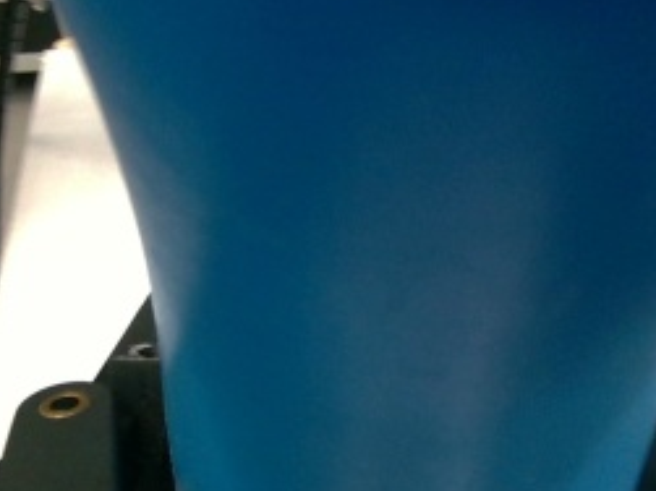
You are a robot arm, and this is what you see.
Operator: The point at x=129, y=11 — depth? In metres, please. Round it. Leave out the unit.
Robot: 0.04
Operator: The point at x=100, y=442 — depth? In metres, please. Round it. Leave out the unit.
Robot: 0.07
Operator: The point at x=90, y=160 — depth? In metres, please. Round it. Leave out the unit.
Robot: 0.35
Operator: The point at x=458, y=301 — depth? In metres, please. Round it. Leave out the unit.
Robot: 0.05
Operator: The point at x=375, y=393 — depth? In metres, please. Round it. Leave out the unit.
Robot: 0.05
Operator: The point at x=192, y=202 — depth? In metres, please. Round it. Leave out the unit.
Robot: 0.05
